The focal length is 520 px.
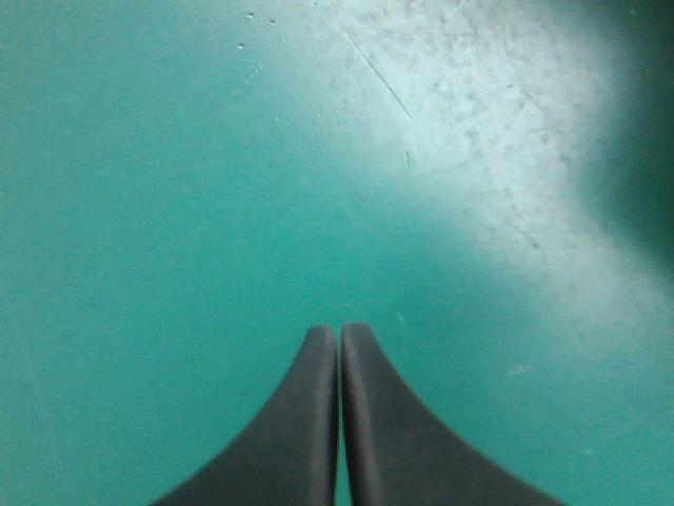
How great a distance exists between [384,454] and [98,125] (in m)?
0.227

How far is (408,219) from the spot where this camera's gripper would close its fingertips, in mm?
108

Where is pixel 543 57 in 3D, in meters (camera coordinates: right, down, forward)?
(0.082, -0.066, 0.203)

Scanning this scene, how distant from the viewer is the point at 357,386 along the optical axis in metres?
0.089

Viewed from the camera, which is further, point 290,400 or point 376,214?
point 376,214

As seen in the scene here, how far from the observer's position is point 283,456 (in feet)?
0.226

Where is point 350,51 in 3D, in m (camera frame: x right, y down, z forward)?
(0.007, -0.074, 0.219)

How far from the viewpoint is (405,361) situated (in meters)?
0.222

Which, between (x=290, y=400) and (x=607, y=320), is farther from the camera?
(x=607, y=320)

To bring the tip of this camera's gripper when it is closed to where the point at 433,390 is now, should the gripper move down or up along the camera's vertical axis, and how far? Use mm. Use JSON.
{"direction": "down", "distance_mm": 37}

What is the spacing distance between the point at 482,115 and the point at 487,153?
15 millimetres

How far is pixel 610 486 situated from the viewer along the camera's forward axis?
207 mm

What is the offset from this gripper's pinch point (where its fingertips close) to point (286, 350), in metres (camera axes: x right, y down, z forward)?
(-0.022, 0.024, 0.113)

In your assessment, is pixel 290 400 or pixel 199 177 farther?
pixel 199 177

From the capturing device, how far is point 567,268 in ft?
0.674

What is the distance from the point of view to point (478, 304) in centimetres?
21.4

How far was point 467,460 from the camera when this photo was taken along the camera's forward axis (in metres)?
0.067

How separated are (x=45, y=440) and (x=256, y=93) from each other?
0.665 feet

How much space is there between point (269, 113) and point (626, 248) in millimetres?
154

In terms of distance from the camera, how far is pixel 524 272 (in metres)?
0.209

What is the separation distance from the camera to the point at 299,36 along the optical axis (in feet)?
0.733

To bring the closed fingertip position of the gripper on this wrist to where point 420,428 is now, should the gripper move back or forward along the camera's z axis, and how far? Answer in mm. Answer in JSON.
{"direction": "back", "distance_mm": 45}

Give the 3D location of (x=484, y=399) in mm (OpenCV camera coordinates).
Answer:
(63, 71, 216)

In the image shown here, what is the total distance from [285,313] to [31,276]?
0.132 m

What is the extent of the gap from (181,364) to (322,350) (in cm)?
16.4
